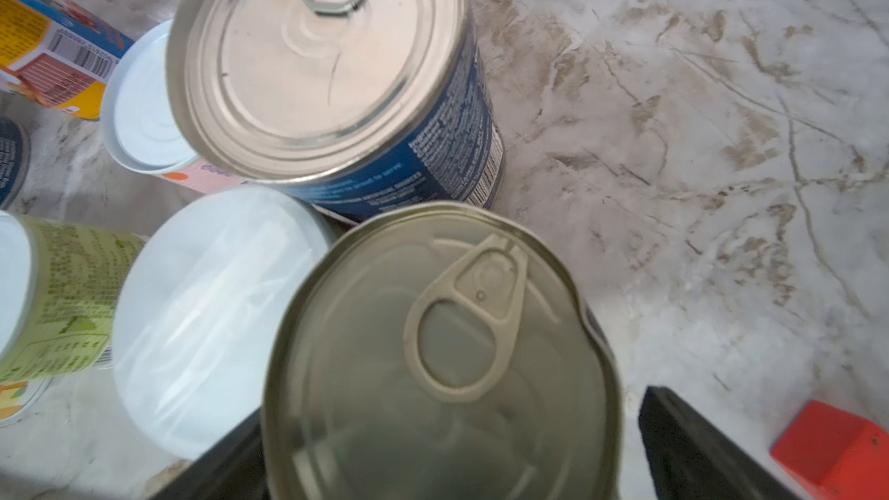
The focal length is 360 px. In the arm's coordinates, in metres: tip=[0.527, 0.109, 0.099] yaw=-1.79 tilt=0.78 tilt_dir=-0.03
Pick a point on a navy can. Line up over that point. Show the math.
Navy can: pixel (443, 366)
Where the gripper would land: (478, 406)
Offset right in the image ≈ -0.002 m
Offset up in the image ≈ 0.012 m
Image right, in the arm's axes = (cos(yaw), sin(yaw)) = (cos(-1.79), sin(-1.79)) = (-0.217, -0.976)
Image up, in the arm's axes = (-sin(yaw), cos(yaw)) = (0.976, -0.217)
Move = offset right × image right + offset up × image up = -0.002 × (-0.217, -0.976) + 0.012 × (0.976, -0.217) = (0.012, -0.001) m
Goal = tip + move = (0.527, 0.109) + (0.012, -0.001) = (0.539, 0.108) m
Distance to move = √(0.012² + (-0.001)²) = 0.012 m
Lined up before the move (within 0.02 m)? 0.012 < 0.02, so yes
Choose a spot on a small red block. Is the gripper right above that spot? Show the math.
Small red block: pixel (865, 464)
Where the gripper would land: (478, 406)
Offset right in the image ≈ 0.121 m
Offset up in the image ≈ -0.021 m
Image right, in the arm's axes = (cos(yaw), sin(yaw)) = (cos(-1.79), sin(-1.79)) = (-0.217, -0.976)
Image up, in the arm's axes = (-sin(yaw), cos(yaw)) = (0.976, -0.217)
Move = offset right × image right + offset up × image up = 0.121 × (-0.217, -0.976) + (-0.021) × (0.976, -0.217) = (-0.047, -0.114) m
Goal = tip + move = (0.527, 0.109) + (-0.047, -0.114) = (0.480, -0.005) m
Distance to move = √((-0.047)² + (-0.114)²) = 0.123 m
Lined up (within 0.02 m)? 0.123 ≥ 0.02, so no
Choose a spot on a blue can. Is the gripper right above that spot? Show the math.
Blue can: pixel (328, 37)
Where the gripper would land: (478, 406)
Offset right in the image ≈ -0.036 m
Offset up in the image ≈ 0.089 m
Image right, in the arm's axes = (cos(yaw), sin(yaw)) = (cos(-1.79), sin(-1.79)) = (-0.217, -0.976)
Image up, in the arm's axes = (-sin(yaw), cos(yaw)) = (0.976, -0.217)
Move = offset right × image right + offset up × image up = -0.036 × (-0.217, -0.976) + 0.089 × (0.976, -0.217) = (0.095, 0.016) m
Goal = tip + move = (0.527, 0.109) + (0.095, 0.016) = (0.622, 0.125) m
Distance to move = √(0.095² + 0.016²) = 0.096 m
Lined up (within 0.02 m)? 0.096 ≥ 0.02, so no
